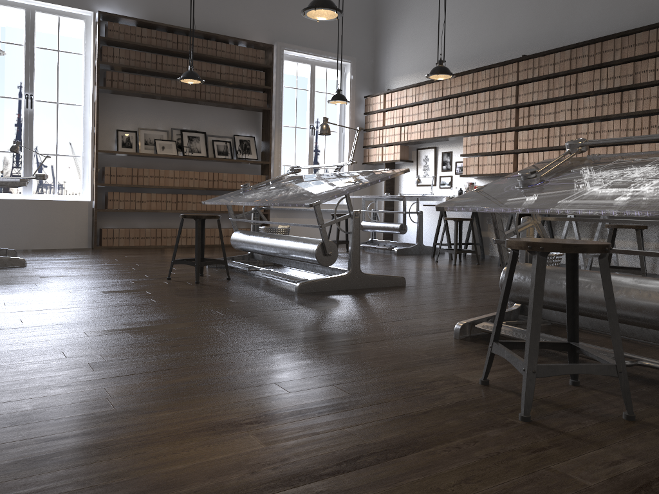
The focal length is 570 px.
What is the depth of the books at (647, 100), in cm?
556.7
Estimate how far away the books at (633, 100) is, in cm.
568.4
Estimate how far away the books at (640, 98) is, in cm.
562.7
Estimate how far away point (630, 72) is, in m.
5.670
